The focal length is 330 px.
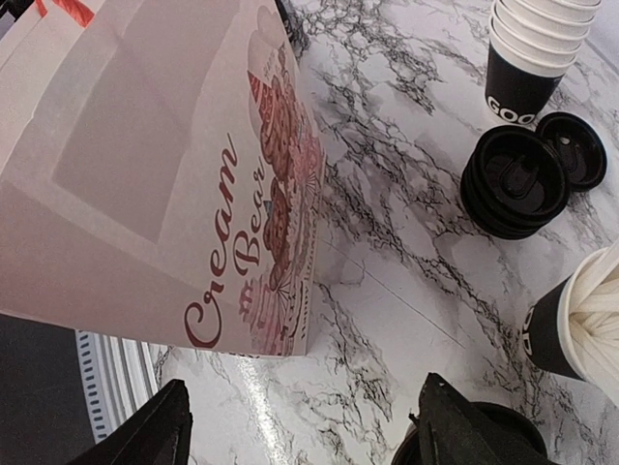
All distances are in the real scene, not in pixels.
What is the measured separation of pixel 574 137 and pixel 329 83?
29.8 centimetres

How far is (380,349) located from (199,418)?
0.185m

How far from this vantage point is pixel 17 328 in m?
0.395

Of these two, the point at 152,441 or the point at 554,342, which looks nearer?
the point at 152,441

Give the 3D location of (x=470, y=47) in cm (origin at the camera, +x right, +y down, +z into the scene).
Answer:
(22.3, -24.0, 35.6)

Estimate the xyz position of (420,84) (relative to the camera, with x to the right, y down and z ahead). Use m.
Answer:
(0.140, -0.171, 0.352)

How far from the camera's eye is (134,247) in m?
0.077

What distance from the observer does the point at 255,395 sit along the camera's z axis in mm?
276

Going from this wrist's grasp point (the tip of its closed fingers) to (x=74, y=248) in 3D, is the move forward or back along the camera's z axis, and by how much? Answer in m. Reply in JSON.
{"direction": "back", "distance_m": 0.036}

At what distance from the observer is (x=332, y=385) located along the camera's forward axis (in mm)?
264

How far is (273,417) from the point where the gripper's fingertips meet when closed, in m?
0.207

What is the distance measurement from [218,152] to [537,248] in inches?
11.30

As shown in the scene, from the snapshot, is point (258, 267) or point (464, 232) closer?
point (258, 267)

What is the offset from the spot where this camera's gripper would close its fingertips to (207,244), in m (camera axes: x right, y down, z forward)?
(-0.034, -0.047, 0.020)

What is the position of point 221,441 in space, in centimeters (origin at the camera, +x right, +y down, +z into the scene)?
(-7.5, 19.9, 26.6)

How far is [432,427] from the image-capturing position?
0.082m

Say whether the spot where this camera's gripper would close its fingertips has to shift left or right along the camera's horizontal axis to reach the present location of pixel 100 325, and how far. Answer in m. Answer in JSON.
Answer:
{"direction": "left", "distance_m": 0.048}

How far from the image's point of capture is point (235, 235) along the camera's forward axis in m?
0.136

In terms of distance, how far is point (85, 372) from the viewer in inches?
13.08

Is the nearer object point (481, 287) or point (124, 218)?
point (124, 218)

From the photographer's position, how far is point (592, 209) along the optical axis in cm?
24.9

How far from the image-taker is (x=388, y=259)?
0.291 metres

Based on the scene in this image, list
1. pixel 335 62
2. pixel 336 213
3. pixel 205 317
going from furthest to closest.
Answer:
pixel 335 62, pixel 336 213, pixel 205 317

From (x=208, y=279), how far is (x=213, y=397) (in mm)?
226

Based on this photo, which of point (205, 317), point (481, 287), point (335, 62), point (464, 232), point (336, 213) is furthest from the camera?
point (335, 62)

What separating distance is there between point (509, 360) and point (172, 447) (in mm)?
266
